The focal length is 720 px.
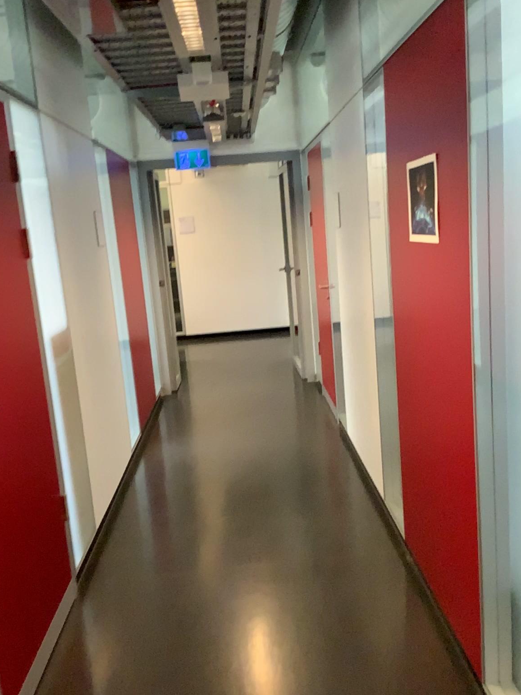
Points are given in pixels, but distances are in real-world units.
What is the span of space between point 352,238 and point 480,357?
2258mm

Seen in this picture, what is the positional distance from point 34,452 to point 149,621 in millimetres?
840

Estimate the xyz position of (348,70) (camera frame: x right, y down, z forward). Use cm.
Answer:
(47, -148, 384)

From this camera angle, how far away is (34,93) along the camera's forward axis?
341 cm

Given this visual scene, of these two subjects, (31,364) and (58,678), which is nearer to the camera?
(58,678)

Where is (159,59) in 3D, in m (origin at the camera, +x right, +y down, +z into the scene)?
(-0.45, -1.29, 3.25)

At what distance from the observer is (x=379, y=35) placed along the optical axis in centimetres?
353

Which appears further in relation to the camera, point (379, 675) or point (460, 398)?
point (379, 675)

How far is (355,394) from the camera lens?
4391 millimetres

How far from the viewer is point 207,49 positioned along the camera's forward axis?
2.84m

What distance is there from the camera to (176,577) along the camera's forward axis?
330 centimetres

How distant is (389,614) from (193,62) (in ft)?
8.21

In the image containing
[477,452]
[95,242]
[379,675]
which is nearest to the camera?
[477,452]

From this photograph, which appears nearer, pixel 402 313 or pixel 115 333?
pixel 402 313

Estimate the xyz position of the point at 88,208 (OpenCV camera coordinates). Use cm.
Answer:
(-101, -81, 425)

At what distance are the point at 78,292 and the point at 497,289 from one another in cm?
249

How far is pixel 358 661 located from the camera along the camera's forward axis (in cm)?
255

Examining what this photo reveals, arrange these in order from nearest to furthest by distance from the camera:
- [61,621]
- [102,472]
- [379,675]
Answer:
[379,675] → [61,621] → [102,472]

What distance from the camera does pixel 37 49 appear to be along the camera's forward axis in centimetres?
355

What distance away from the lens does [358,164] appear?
13.2 ft

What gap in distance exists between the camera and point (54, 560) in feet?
9.68

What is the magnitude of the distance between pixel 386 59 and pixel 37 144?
1595mm

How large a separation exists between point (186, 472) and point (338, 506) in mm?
1170
